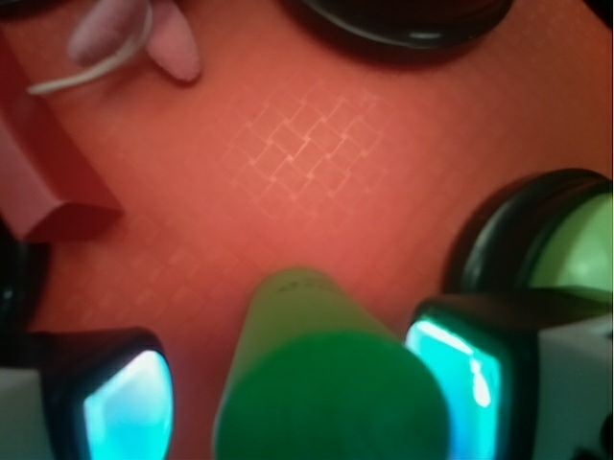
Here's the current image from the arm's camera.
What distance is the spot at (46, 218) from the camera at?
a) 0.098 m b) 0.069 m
b) 0.069 m
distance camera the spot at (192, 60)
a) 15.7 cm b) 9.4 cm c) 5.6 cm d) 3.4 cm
b) 9.4 cm
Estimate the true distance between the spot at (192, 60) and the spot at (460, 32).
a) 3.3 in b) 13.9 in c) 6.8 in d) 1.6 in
a) 3.3 in
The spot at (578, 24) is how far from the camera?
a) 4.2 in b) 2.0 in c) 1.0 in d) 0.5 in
a) 4.2 in
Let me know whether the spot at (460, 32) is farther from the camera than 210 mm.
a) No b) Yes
a) No
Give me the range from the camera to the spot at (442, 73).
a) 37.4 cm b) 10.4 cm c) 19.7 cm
b) 10.4 cm
